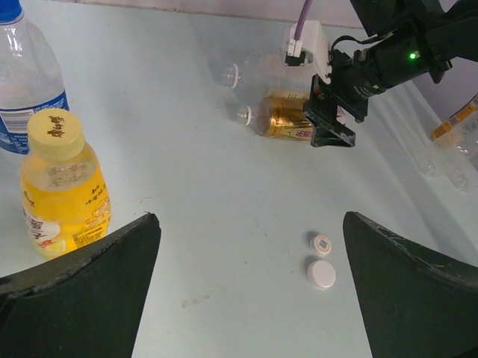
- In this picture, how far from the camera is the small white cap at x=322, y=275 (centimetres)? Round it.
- about 45 cm
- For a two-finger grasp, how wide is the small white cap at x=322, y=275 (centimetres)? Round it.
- about 4 cm
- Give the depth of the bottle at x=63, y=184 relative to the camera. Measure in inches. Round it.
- about 9 in
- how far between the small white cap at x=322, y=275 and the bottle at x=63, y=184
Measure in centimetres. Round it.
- about 35 cm
